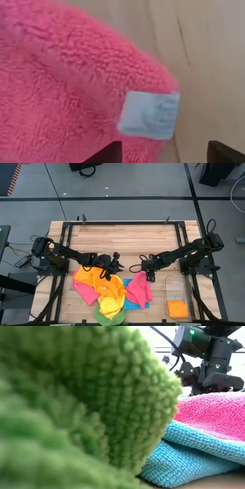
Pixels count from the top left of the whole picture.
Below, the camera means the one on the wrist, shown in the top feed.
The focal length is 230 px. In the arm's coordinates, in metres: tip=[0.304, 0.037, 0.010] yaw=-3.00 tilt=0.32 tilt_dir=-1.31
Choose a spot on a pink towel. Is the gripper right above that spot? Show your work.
Pink towel: pixel (30, 95)
Where the gripper would land: (168, 141)
Error right in the image: about -0.067 m
Error up in the image: about 0.025 m
Image right, in the arm's axes = (cos(yaw), sin(yaw)) = (cos(-3.00), sin(-3.00)) = (-0.990, -0.141)
Image up, in the arm's axes = (-sin(yaw), cos(yaw)) = (0.141, -0.990)
Move = error right * image right + error up * image up = -0.067 * (-0.990, -0.141) + 0.025 * (0.141, -0.990) = (0.070, -0.015) m
Goal = tip + move = (0.304, 0.037) + (0.070, -0.015) = (0.374, 0.022) m
Distance to move = sqrt(0.070^2 + (-0.015)^2) = 0.072 m
Lined up (within 0.02 m)? 0.072 >= 0.02, so no
